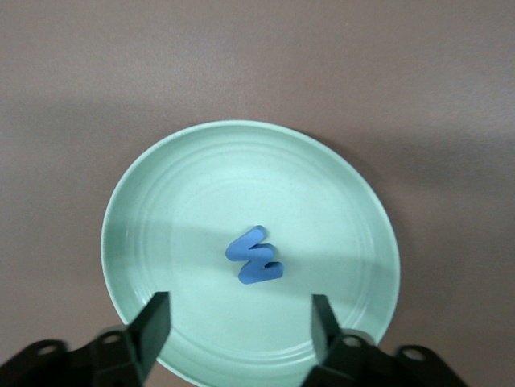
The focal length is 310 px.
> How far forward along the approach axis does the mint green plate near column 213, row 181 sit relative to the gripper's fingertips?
Approximately 5.8 centimeters.
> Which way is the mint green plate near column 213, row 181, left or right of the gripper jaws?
The mint green plate near column 213, row 181? left.
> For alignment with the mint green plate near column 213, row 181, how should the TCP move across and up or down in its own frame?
Shift 2.2 centimeters left and 6.8 centimeters up.
